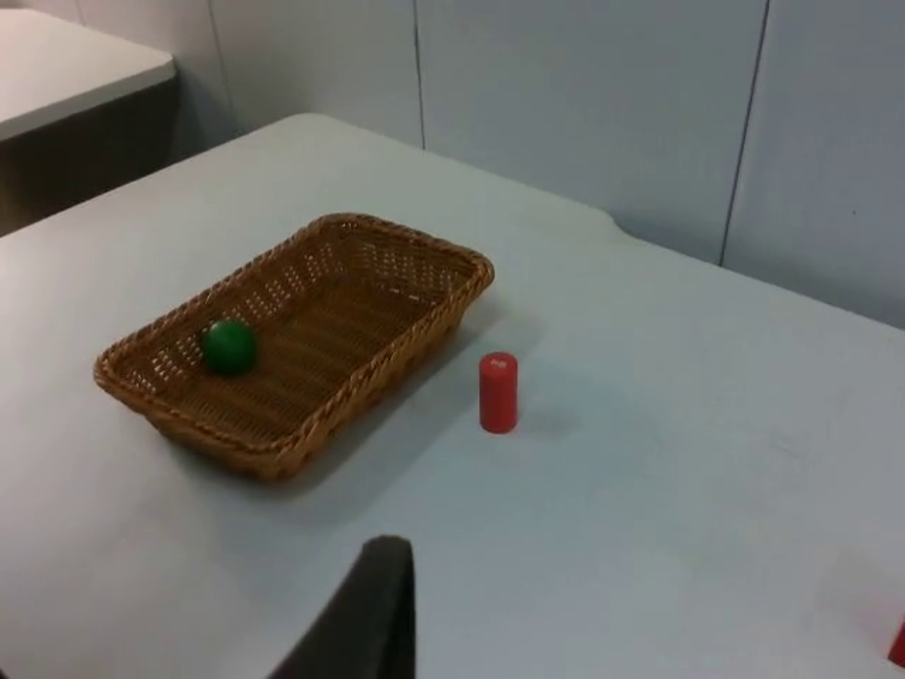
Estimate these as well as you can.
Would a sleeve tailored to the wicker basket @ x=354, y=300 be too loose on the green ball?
Yes.

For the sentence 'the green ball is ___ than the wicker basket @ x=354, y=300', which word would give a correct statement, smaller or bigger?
Smaller.

